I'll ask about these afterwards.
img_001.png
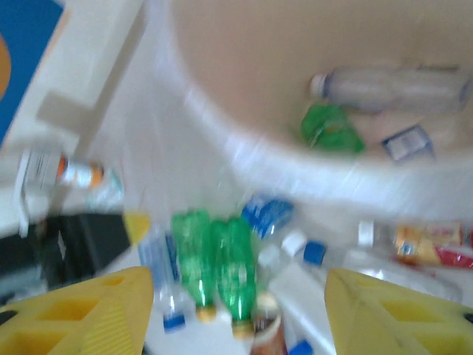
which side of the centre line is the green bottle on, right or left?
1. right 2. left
1. right
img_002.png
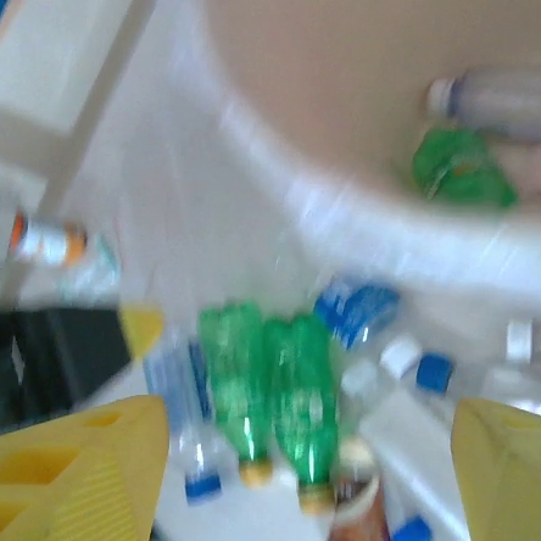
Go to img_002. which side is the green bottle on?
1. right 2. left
1. right
